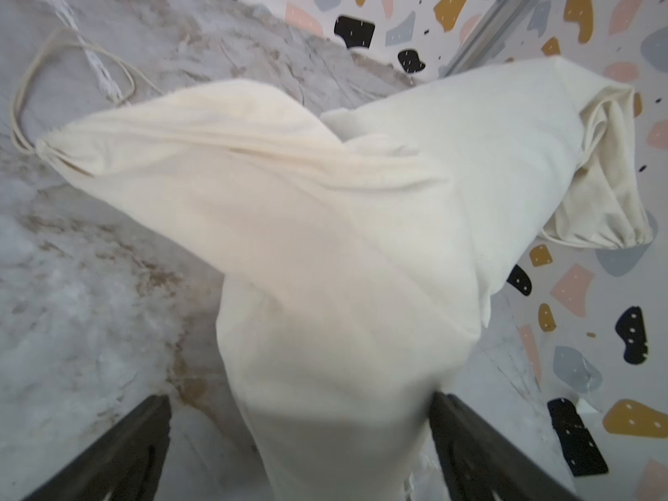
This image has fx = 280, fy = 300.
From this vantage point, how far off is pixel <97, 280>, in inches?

Looks like 5.4 in.

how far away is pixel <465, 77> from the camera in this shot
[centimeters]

Somewhere near 21.9 cm.

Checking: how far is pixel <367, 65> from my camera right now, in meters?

I'd say 0.363 m.

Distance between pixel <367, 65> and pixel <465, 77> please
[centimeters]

approx 18.3 cm

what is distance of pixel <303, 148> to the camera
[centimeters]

That's 10.7 cm.

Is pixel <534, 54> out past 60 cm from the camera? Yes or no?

No.

